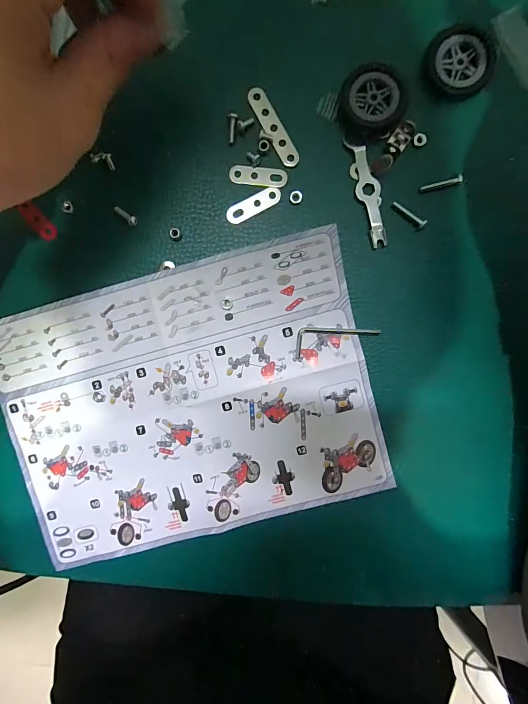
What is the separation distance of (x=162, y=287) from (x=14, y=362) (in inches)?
4.18

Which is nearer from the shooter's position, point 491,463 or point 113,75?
point 113,75

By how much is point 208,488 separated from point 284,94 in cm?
24.2

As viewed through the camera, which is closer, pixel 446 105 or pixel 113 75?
pixel 113 75

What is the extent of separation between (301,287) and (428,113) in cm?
12.1

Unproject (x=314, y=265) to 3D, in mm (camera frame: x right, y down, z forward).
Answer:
(29, -50, 200)

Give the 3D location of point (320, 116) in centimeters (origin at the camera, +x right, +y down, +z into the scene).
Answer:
(3.2, -13.7, 20.0)

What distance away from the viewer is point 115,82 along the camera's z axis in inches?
5.76

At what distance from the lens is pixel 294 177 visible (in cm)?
20.3

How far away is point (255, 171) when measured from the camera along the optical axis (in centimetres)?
20.2

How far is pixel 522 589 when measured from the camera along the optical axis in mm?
218

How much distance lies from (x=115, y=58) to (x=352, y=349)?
0.184 meters

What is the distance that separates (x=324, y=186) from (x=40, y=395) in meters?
0.219

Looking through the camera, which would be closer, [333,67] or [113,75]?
[113,75]

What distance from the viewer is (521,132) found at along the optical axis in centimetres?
19.8

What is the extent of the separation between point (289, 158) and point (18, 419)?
23.4 centimetres

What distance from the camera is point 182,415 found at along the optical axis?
212 millimetres

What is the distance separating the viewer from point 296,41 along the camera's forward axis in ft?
0.636

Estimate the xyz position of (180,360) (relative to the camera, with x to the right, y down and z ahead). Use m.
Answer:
(-0.053, 0.006, 0.211)

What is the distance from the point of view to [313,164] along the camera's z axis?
7.96 inches

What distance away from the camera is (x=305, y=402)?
215 mm
